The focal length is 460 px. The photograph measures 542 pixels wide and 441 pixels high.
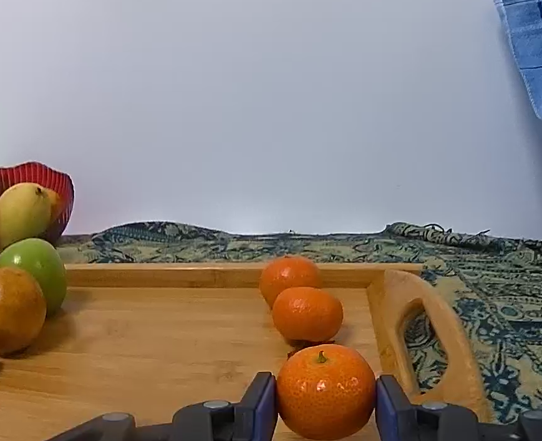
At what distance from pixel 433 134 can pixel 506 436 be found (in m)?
0.655

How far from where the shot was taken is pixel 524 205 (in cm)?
67.5

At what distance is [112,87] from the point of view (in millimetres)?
725

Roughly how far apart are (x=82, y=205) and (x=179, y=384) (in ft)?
2.041

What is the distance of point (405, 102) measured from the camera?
0.674 meters

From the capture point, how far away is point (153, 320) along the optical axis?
0.301 metres

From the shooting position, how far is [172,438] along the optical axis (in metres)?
0.080

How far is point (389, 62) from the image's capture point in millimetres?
666

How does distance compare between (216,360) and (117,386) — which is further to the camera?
(216,360)

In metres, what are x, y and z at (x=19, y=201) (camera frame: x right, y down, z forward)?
(-0.305, -0.030, 0.503)

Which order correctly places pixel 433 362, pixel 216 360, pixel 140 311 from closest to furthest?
pixel 433 362
pixel 216 360
pixel 140 311

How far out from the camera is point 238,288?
352mm

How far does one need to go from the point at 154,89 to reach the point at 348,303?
0.539 meters

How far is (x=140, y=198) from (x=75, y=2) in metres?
0.376

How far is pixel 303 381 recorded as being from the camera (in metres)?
0.128

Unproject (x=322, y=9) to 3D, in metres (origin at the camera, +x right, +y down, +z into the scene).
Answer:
(0.070, -0.327, 0.663)

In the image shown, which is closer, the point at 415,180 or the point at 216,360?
the point at 216,360

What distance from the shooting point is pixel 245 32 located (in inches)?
26.95

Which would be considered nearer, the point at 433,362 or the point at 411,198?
the point at 433,362

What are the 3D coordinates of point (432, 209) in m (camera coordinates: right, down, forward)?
(0.251, -0.020, 0.697)

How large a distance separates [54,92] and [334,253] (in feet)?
1.897

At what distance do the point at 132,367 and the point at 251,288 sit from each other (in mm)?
128

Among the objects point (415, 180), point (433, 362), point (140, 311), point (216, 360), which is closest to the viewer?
point (433, 362)
